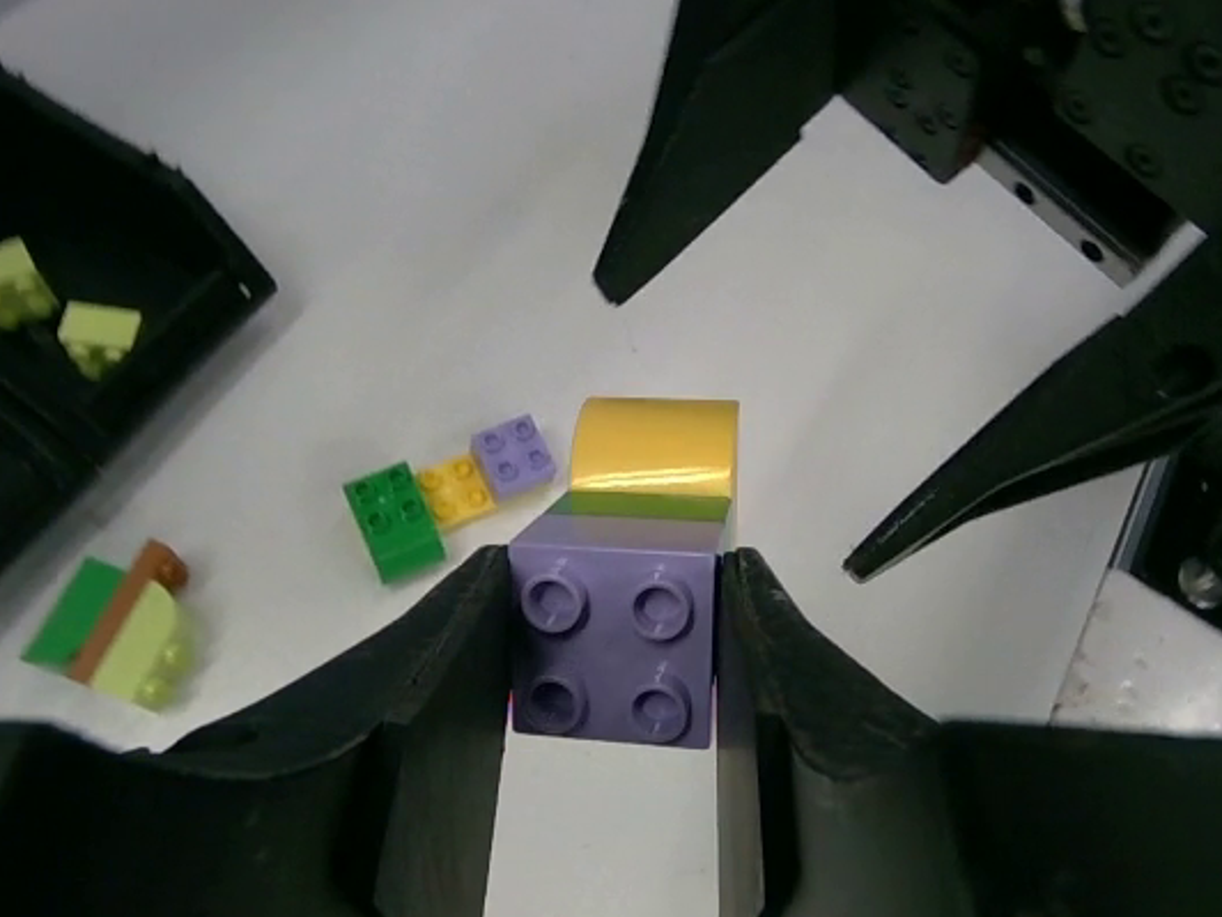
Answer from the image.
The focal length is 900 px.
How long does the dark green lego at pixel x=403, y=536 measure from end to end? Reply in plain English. The longest visible dimension of the dark green lego at pixel x=403, y=536 is 1.9 inches.
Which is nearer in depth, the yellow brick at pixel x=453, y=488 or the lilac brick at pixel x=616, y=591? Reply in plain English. Comparing how far the yellow brick at pixel x=453, y=488 and the lilac brick at pixel x=616, y=591 are from the camera, the nearer is the lilac brick.
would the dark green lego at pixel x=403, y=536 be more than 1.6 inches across no
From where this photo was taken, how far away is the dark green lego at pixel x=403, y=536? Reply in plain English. The depth of the dark green lego at pixel x=403, y=536 is 16.0 inches.
